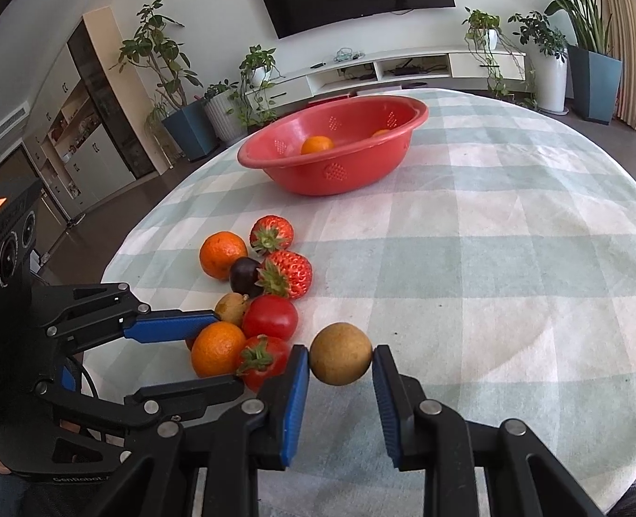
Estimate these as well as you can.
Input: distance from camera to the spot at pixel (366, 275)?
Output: roughly 18.4cm
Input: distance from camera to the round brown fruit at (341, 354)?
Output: roughly 11.0cm
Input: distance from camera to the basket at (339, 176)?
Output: roughly 23.1cm
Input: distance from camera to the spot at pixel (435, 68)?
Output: roughly 161.7cm
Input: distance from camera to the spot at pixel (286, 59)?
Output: roughly 192.5cm
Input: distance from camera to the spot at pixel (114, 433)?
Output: roughly 8.1cm
